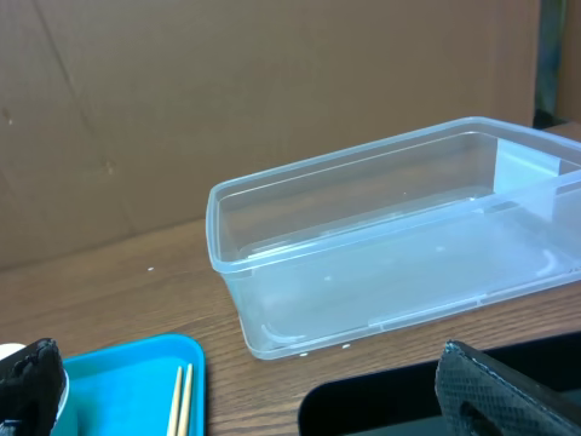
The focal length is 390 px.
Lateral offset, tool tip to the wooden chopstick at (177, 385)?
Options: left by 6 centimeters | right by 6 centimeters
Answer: left by 6 centimeters
